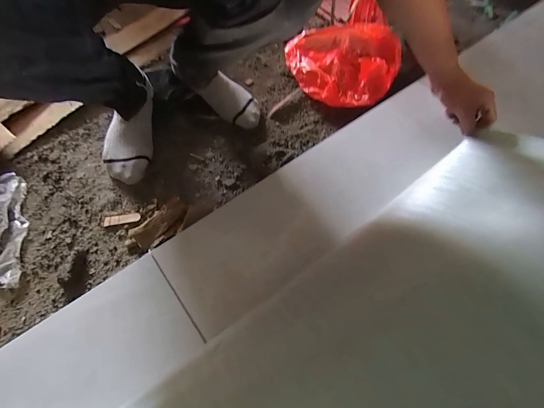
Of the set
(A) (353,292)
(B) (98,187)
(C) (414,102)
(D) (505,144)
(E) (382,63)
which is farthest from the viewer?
(E) (382,63)

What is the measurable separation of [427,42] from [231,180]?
472 millimetres

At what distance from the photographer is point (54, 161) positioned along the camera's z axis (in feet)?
2.11

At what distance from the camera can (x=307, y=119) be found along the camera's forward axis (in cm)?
72.2

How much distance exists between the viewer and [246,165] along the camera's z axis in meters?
0.64

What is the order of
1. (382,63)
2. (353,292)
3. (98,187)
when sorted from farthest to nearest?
(382,63)
(98,187)
(353,292)

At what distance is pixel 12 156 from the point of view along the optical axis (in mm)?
641

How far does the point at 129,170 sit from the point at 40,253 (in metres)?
0.23

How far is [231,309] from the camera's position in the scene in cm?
53.6

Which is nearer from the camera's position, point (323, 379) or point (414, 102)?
point (323, 379)

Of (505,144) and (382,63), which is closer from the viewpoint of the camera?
(505,144)

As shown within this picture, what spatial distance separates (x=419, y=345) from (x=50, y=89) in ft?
1.88

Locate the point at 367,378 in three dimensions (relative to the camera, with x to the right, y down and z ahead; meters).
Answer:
(0.149, 0.271, 0.430)

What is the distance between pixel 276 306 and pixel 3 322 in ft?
1.54

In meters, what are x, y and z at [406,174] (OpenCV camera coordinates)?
(0.315, -0.068, 0.649)

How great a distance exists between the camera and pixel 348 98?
764 mm

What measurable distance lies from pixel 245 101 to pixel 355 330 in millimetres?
581

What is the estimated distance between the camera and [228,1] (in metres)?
0.34

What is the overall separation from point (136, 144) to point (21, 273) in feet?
1.06

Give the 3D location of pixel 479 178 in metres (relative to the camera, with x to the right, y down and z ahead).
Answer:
(0.350, -0.043, 0.467)

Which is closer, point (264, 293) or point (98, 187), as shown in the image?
point (264, 293)

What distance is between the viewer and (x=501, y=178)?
18.05 inches

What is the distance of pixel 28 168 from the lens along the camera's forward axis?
0.63m
